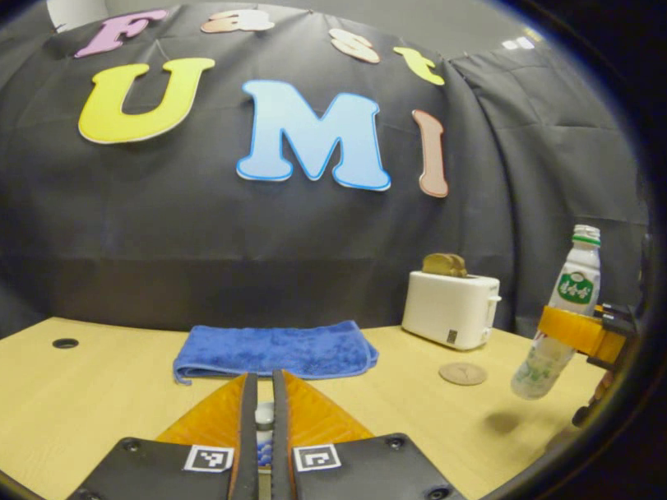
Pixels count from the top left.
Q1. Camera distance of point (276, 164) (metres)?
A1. 0.549

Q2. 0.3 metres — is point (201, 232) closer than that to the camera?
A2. No

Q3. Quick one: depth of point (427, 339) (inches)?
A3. 23.3

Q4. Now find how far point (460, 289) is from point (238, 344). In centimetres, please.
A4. 46.3

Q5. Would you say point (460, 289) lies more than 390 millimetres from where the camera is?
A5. Yes

